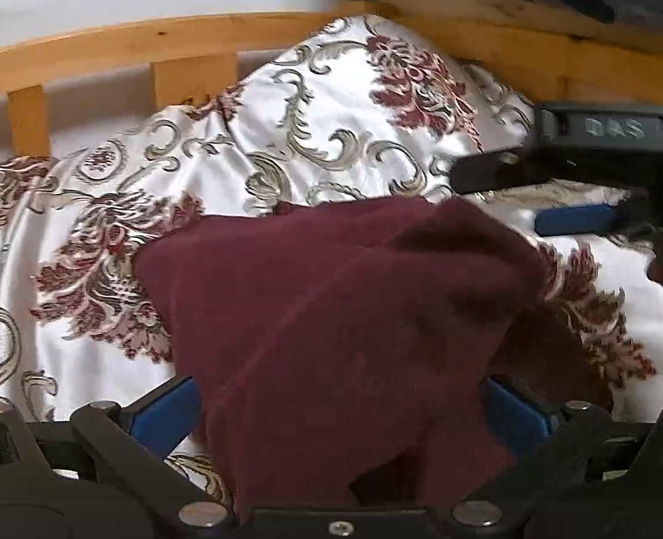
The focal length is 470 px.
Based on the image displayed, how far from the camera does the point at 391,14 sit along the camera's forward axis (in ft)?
2.25

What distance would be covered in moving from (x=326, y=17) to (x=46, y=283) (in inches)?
21.65

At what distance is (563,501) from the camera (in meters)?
0.06

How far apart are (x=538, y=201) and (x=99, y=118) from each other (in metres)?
0.52

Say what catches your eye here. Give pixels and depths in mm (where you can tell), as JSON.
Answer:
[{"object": "small maroon garment", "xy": [336, 311]}, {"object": "wooden bed rail", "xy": [86, 54], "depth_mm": 459}]

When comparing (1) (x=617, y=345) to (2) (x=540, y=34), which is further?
(2) (x=540, y=34)

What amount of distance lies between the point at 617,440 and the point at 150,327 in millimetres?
295

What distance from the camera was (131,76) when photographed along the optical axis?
0.52 m

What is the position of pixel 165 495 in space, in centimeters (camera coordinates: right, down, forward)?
(-2.6, 3.5, 6.5)

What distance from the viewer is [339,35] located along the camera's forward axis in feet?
1.78

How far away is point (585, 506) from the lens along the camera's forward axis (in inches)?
2.20

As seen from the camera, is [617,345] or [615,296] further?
[615,296]

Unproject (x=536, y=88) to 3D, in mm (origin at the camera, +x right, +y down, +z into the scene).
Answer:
(261, -232, 530)

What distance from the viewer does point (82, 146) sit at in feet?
1.70

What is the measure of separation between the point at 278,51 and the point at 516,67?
12.95 inches

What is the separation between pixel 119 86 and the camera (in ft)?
1.70

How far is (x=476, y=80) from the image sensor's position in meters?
0.57

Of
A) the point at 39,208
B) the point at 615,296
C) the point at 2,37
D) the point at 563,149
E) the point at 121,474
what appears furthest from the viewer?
the point at 2,37
